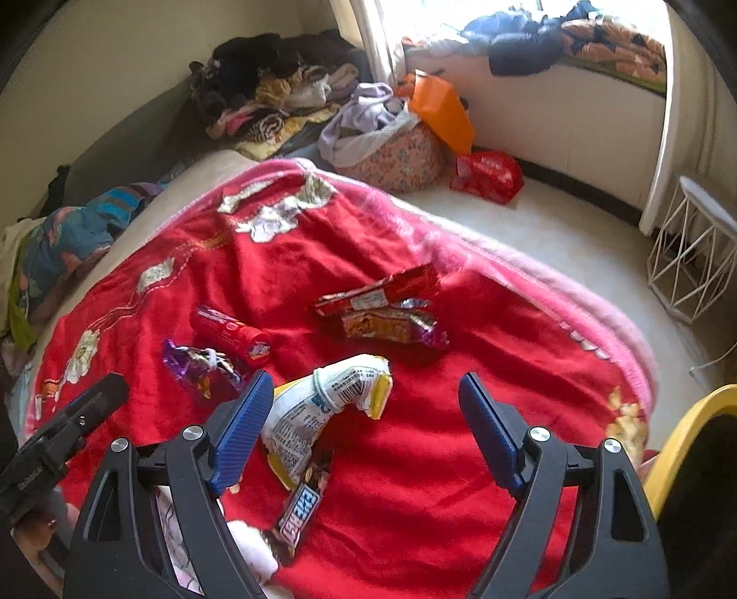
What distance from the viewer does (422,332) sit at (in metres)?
0.195

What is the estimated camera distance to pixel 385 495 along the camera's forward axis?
13.7 centimetres

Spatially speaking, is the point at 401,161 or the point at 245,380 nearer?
the point at 245,380

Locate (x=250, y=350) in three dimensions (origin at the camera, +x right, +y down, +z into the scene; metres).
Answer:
(-0.091, 0.038, 0.208)

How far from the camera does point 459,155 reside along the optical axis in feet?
3.901

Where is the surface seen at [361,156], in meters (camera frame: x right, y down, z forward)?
(-0.024, -0.664, 1.171)

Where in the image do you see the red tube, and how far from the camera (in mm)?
(230, 332), 213 mm

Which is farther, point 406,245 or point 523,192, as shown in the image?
point 523,192

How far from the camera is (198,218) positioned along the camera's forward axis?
0.502 m

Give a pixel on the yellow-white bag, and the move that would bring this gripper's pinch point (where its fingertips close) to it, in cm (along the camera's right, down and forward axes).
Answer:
(322,406), offset (-2.7, 2.4, 2.8)

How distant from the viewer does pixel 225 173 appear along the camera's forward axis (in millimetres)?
805

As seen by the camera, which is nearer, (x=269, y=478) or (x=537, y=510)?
(x=537, y=510)

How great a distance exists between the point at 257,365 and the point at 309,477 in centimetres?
10.4

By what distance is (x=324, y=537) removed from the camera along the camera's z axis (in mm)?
126

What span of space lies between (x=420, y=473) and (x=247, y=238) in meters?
0.317

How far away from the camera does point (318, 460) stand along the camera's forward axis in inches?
5.99

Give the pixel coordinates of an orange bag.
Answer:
(439,110)

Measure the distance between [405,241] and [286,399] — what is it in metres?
0.174

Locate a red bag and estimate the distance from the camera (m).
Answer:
(488, 175), 1.108 m

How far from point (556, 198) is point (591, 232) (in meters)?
0.271

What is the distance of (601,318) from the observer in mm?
182

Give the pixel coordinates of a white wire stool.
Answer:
(695, 249)
